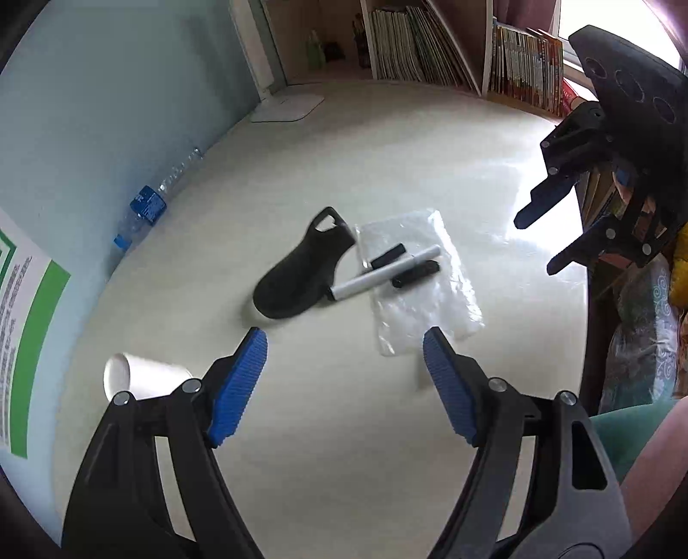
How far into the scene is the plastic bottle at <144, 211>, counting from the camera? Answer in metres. Depth: 0.339m.
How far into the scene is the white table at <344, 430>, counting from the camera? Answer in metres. Depth: 0.195m.
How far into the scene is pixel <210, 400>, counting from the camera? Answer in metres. Depth: 0.069m.
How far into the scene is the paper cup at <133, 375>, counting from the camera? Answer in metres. Depth: 0.158m.
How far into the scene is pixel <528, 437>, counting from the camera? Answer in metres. Depth: 0.157m.
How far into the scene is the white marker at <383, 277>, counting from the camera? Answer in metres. Depth: 0.251m.
